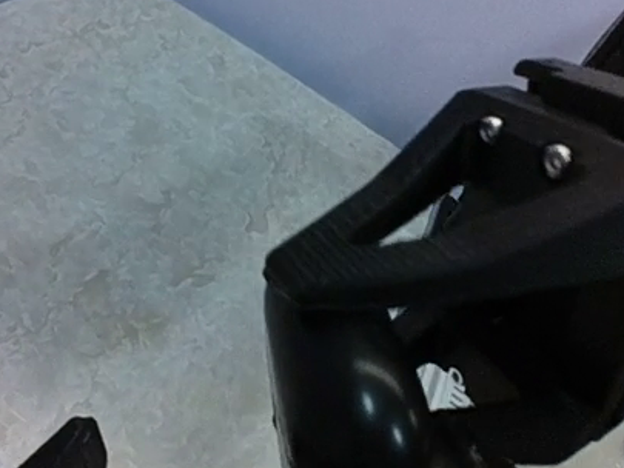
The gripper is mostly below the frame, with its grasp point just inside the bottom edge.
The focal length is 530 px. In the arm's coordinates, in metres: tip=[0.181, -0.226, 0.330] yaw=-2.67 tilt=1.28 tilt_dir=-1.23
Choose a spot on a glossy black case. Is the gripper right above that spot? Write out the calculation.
Glossy black case: pixel (338, 434)
Where the gripper would land: (265, 449)
Offset right in the image ≈ 0.008 m
Offset up in the image ≈ -0.001 m
Image right, in the arm's axes = (cos(yaw), sin(yaw)) = (cos(-2.67), sin(-2.67)) = (-0.891, -0.454)
Image up, in the arm's axes = (-sin(yaw), cos(yaw)) = (0.454, -0.891)
Move = offset right × image right + offset up × image up = 0.008 × (-0.891, -0.454) + (-0.001) × (0.454, -0.891) = (-0.008, -0.003) m
Goal = tip + move = (0.181, -0.226) + (-0.008, -0.003) = (0.173, -0.229) m
Length of the move = √((-0.008)² + (-0.003)²) = 0.009 m
Lined up (within 0.02 m)? 0.009 < 0.02, so yes
